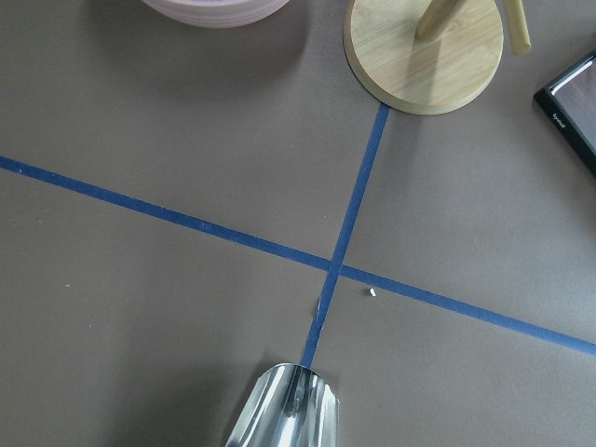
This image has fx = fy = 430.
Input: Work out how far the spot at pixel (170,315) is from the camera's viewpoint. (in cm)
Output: roughly 36.8 cm
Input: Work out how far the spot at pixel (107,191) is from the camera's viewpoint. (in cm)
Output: roughly 37.4 cm
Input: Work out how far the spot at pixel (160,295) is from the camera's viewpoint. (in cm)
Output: roughly 36.9 cm
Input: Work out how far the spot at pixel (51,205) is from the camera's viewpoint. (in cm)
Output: roughly 37.1 cm
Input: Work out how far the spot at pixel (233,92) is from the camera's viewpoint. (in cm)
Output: roughly 39.0 cm
